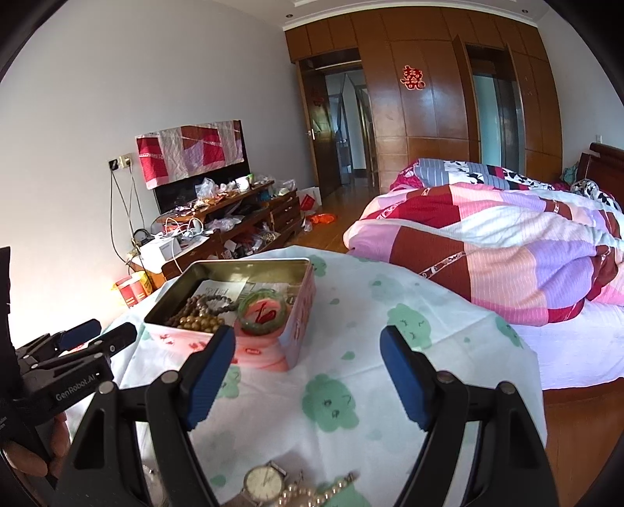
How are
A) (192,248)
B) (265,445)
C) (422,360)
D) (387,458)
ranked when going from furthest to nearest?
(192,248) > (265,445) > (387,458) > (422,360)

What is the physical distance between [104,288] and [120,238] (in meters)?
0.334

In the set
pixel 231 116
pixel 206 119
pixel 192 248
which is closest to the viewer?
pixel 192 248

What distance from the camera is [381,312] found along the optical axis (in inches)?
10.59

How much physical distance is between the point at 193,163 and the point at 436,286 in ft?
5.398

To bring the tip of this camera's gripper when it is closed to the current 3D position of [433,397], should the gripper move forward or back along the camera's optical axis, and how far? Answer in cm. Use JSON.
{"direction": "back", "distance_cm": 6.7}

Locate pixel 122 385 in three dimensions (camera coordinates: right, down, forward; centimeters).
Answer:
(-22.9, 15.1, 20.7)

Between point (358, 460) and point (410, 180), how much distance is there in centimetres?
127.6

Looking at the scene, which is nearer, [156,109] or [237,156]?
[156,109]

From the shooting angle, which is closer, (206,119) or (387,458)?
(387,458)

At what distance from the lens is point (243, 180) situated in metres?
1.545

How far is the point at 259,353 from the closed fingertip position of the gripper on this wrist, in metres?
0.109

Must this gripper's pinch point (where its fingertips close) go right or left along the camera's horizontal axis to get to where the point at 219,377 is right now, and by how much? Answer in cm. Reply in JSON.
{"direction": "left", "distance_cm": 3.6}

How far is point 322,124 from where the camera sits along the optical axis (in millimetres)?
3124

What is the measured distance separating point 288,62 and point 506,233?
11.059 feet

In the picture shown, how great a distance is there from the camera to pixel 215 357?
86mm

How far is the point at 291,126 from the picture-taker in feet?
8.521

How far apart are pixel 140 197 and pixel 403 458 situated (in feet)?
5.627

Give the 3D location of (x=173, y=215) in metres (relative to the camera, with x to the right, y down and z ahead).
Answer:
(-0.829, -0.320, 1.328)

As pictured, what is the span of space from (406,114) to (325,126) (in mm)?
1363

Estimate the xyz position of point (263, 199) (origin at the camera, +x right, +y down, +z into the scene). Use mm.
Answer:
(-328, -531, 1837)

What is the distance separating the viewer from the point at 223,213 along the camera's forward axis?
162.1 centimetres

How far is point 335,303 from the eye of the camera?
307 millimetres

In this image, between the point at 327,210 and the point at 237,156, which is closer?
the point at 237,156

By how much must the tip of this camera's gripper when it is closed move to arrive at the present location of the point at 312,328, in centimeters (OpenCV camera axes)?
(0.8, 3.7, 14.7)

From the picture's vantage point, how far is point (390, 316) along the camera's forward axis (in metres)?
0.260

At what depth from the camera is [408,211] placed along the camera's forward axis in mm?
716
